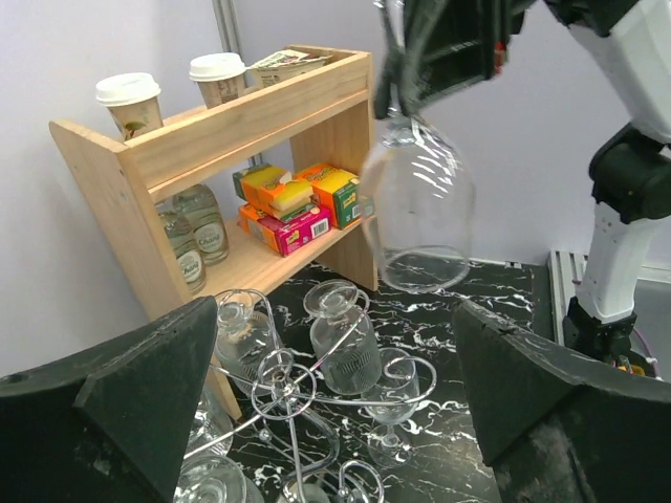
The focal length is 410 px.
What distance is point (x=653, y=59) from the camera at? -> The camera is 14.2 inches from point (x=653, y=59).
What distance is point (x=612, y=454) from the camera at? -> The camera is 2.5 inches from point (x=612, y=454).
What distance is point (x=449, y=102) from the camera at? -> The camera is 31.7 inches from point (x=449, y=102).
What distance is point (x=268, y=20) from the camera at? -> The camera is 32.4 inches from point (x=268, y=20).
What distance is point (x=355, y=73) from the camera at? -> The camera is 23.7 inches from point (x=355, y=73).
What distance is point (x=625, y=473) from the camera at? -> The camera is 2.5 inches from point (x=625, y=473).
